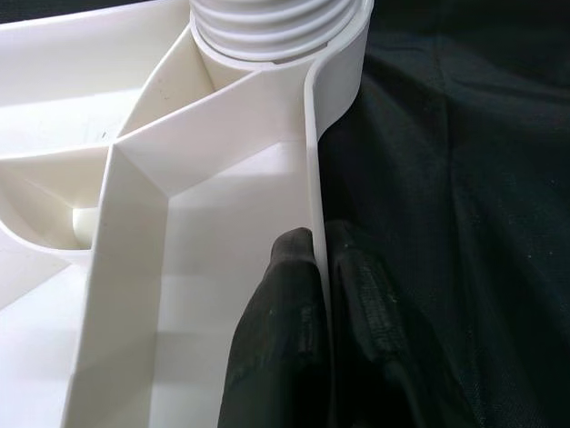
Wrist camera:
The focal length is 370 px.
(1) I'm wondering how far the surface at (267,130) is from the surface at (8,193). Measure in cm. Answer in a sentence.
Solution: distance from the surface at (8,193) to the surface at (267,130) is roughly 9.8 centimeters
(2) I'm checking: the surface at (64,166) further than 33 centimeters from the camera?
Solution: no
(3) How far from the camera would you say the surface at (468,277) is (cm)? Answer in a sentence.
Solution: The estimated depth of the surface at (468,277) from the camera is 11.1 centimeters.
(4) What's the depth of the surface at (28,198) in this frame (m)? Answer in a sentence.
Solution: The surface at (28,198) is at a depth of 0.140 meters.
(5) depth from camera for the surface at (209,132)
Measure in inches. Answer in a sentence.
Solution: The range from the camera to the surface at (209,132) is 5.2 inches.
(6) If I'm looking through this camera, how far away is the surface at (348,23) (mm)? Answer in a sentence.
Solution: The estimated depth of the surface at (348,23) from the camera is 113 millimeters.
